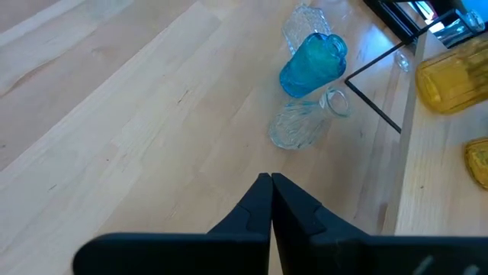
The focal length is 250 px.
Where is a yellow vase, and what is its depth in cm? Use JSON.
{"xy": [451, 75], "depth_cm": 25.1}
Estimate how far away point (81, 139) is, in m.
0.24
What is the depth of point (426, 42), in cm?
32.6
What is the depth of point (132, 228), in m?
0.24
